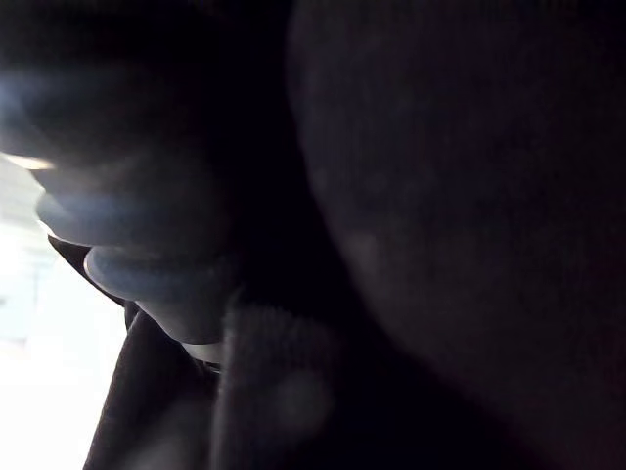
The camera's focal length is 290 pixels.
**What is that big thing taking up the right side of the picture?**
A dark, rounded shape, possibly fabric

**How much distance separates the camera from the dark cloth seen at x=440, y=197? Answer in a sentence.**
The camera sees the dark cloth seen at x=440, y=197 at a depth of 44 mm.

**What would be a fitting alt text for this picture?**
A dim, blurry close-up of dark shapes, with bright light coming in from the left.

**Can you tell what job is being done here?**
No clear task can be made out, because dark, blurry shapes fill most of the close-up view.

